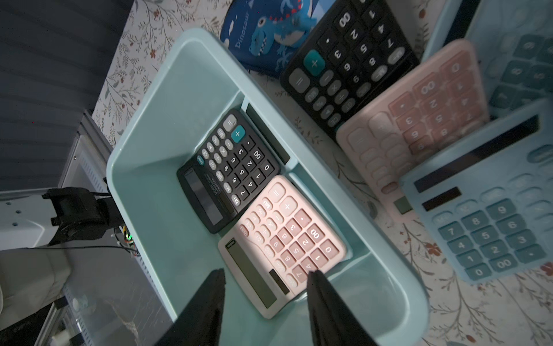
Scanning the image right to left, which of the teal calculator at pixel (479, 192) or the black calculator at pixel (229, 171) would the arm reach last?
1: the teal calculator 2: the black calculator
2

If a torch held at the camera lights two identical objects, which ends up lit more weakly, the pink calculator at pixel (433, 107) or the black calculator at pixel (229, 171)?
1: the black calculator 2: the pink calculator
1

Relative to the black calculator at pixel (229, 171), does the gripper go away from or toward it when sliding slightly left in the camera's view?
1: toward 2: away from
1

Which statement about distance from the camera is true: the teal calculator at pixel (479, 192) is nearer or the black calculator at pixel (229, 171) is nearer?
1: the black calculator is nearer 2: the teal calculator is nearer
2

If the photo were read like a map with north at the top, which of the teal calculator at pixel (479, 192) or the pink calculator at pixel (433, 107) would be further north?
1: the pink calculator 2: the teal calculator
1

If the screen darkens row by row starting at the bottom, which of the black calculator at pixel (229, 171) or the pink calculator at pixel (433, 107) goes dark first?
1: the pink calculator 2: the black calculator
2

